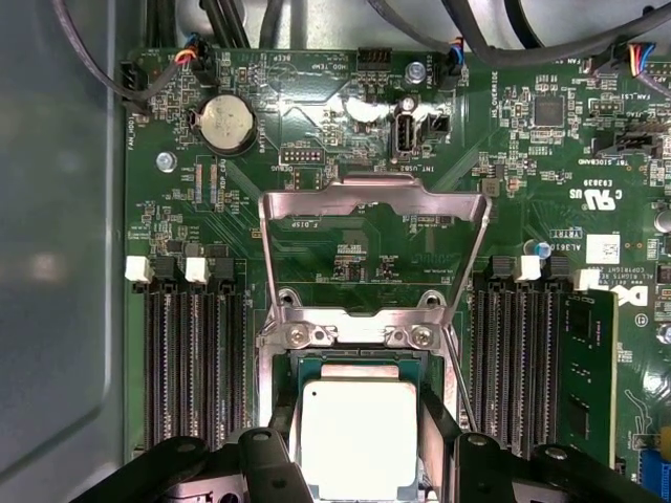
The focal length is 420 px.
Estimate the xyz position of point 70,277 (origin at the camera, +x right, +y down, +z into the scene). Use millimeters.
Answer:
(-83, 6, 130)

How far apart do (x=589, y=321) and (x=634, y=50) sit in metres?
0.094

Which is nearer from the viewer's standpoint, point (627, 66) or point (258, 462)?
point (258, 462)

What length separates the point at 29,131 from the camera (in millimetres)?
111

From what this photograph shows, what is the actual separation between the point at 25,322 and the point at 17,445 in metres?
0.032

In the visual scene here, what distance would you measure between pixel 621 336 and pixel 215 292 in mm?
157

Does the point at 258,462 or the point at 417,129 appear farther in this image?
the point at 417,129

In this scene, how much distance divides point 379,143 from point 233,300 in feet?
0.267

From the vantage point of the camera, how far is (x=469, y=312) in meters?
0.158

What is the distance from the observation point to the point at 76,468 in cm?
13.4

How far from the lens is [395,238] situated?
0.522 feet

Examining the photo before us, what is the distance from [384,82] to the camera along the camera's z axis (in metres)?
0.158

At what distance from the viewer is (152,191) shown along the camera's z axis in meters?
0.158

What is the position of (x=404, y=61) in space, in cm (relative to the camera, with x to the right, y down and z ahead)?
(2.7, -7.6, 15.8)

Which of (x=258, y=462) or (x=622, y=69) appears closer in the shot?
(x=258, y=462)

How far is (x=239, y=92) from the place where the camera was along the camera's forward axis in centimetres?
15.8

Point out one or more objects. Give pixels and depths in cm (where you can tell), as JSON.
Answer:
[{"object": "motherboard", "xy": [316, 116], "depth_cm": 15.8}, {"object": "computer case", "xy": [63, 315], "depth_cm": 12.7}, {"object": "cpu cover", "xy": [295, 204]}]

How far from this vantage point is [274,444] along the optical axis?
10.2 cm
